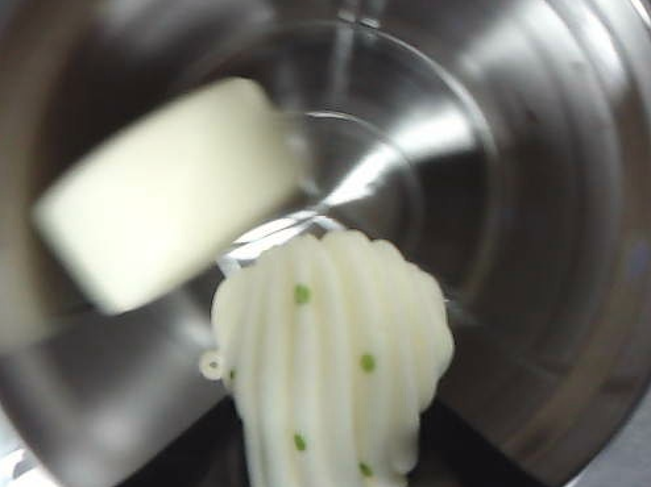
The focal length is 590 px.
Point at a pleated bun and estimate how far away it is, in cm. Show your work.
Pixel: (335, 394)
Edge pixels: (239, 412), (453, 343)
Size in the image = √((453 - 239)² + (412 - 343)²) = 225 px
True size ≈ 4.1 cm
Distance from the camera = focal length · true size / size in the image = 590 · 4.1 / 225 = 10.8 cm
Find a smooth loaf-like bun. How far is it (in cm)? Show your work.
Pixel: (164, 196)
Edge pixels: (126, 127), (219, 253)
Size in the image = √((219 - 126)² + (253 - 127)²) = 157 px
True size ≈ 3.6 cm
Distance from the camera = focal length · true size / size in the image = 590 · 3.6 / 157 = 13.5 cm
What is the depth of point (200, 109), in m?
0.137
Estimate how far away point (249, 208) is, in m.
0.145
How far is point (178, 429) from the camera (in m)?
0.170
